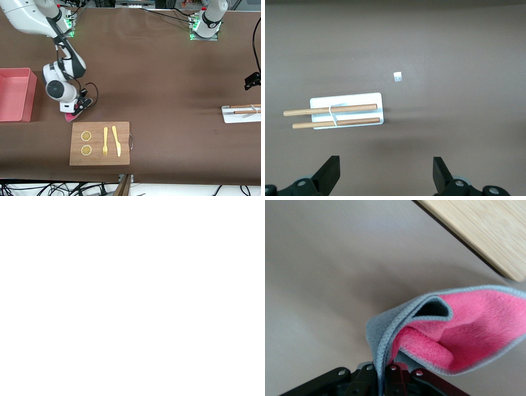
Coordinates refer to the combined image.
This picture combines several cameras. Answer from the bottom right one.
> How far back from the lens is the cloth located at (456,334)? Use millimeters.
Close to 183 millimeters.
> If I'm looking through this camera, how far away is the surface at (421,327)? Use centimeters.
Around 17.1 centimeters.
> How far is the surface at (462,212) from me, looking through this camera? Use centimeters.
Estimated at 15.1 centimeters.
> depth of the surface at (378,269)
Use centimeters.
Around 18.5 centimeters.
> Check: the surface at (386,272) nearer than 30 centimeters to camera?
yes
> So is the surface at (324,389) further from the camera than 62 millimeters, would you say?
yes
